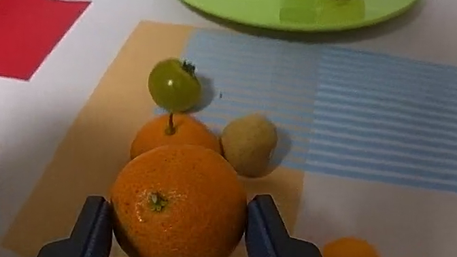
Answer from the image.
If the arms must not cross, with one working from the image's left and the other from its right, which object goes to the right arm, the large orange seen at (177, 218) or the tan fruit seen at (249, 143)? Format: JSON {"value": "the tan fruit"}
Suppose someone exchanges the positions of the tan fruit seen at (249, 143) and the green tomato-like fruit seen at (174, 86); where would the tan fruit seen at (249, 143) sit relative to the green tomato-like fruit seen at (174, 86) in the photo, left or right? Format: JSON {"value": "left"}
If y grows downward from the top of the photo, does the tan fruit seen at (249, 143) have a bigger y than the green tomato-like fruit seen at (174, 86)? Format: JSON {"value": "yes"}
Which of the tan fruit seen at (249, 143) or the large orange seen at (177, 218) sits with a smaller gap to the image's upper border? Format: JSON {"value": "the tan fruit"}
